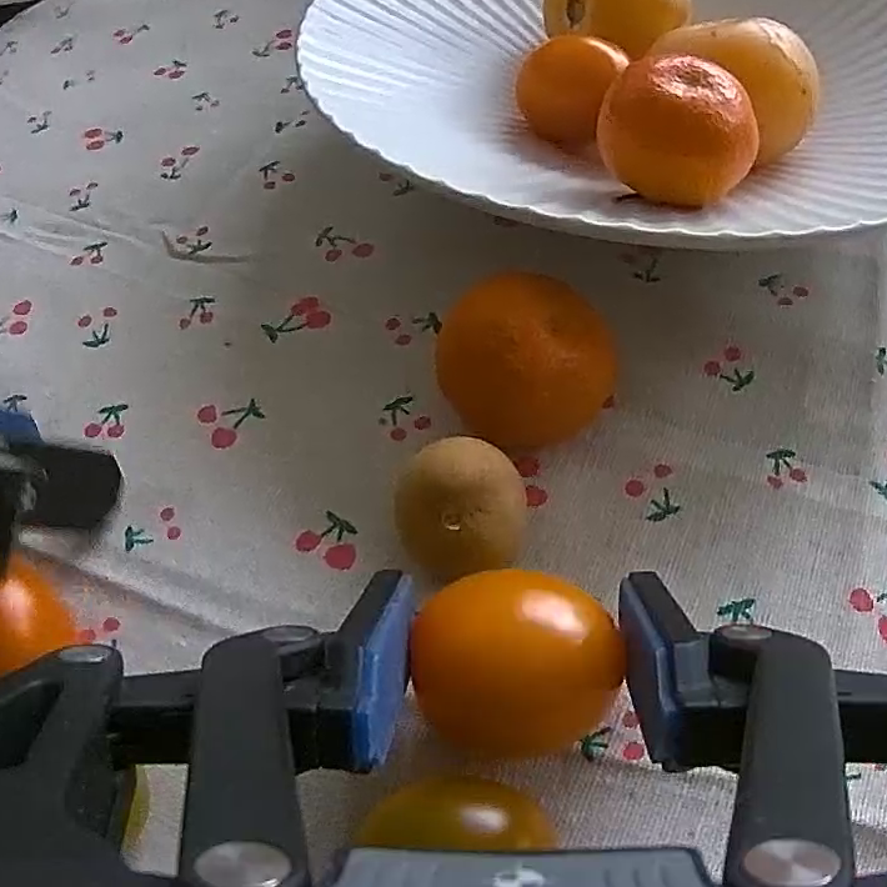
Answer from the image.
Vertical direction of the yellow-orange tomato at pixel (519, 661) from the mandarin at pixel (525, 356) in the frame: down
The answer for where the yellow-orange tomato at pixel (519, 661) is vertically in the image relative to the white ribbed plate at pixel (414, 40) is down.
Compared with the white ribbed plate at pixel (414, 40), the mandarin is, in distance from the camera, closer.
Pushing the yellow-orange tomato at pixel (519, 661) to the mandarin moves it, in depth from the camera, farther
